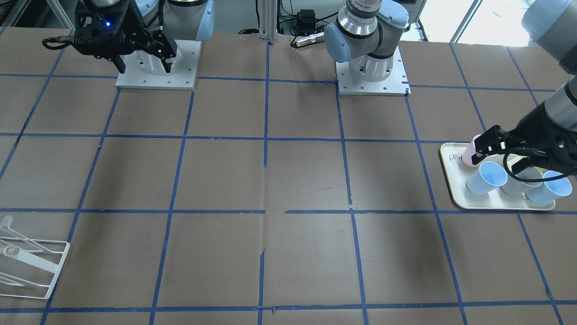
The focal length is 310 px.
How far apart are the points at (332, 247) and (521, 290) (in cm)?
47.3
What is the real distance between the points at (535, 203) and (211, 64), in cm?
110.6
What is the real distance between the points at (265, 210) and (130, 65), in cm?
71.1
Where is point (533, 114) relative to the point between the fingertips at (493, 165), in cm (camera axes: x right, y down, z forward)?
-1.2, -8.7, -12.5
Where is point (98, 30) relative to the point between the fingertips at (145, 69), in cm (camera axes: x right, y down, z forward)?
1.0, -0.5, -17.3
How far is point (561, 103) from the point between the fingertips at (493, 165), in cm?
19.9
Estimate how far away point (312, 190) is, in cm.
89.2
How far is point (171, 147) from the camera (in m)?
0.940
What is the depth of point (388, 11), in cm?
92.6
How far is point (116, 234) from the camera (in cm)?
80.3
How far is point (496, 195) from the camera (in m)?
0.906
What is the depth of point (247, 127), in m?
0.989
